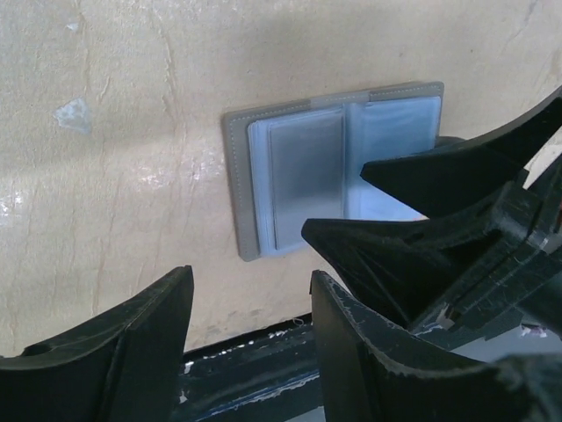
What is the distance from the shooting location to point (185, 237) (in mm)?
243

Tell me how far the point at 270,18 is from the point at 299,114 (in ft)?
0.19

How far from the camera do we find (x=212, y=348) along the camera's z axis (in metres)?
0.29

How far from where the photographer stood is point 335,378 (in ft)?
0.30

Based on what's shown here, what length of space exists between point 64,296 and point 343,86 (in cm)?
22.0

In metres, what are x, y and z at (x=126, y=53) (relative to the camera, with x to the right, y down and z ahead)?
(-0.078, -0.079, 0.187)

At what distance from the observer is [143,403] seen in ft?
0.28

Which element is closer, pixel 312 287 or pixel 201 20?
pixel 312 287

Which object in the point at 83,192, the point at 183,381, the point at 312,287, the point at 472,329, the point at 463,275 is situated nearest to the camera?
the point at 312,287

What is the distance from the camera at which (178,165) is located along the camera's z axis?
0.22 m

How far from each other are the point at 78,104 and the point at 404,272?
0.18m

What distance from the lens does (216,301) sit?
0.900 feet

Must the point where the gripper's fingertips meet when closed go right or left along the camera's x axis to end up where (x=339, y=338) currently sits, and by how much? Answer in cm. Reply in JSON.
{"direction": "right", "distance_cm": 2.5}

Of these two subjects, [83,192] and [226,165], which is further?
[226,165]

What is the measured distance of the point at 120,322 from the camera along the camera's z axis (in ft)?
0.29

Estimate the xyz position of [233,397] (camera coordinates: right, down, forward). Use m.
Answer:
(-0.041, 0.158, 0.316)

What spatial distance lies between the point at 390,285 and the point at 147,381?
0.13 metres

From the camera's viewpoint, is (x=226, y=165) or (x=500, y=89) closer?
(x=226, y=165)

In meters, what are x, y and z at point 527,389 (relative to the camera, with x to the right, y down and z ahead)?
(0.021, 0.015, 0.032)

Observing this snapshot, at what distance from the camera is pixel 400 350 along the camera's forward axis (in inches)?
2.95

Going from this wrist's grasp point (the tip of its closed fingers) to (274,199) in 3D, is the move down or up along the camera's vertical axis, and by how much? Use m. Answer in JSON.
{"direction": "up", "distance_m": 0.033}

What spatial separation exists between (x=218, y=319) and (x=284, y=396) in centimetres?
11.8

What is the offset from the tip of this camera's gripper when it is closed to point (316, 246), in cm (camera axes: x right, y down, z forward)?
(3.2, -0.5, 6.9)

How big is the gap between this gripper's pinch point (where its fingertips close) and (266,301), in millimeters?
156

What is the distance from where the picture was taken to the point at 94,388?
6.0 cm

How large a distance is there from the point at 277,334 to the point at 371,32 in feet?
0.77

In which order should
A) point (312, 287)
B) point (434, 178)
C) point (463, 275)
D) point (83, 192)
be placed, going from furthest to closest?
point (434, 178) → point (83, 192) → point (463, 275) → point (312, 287)
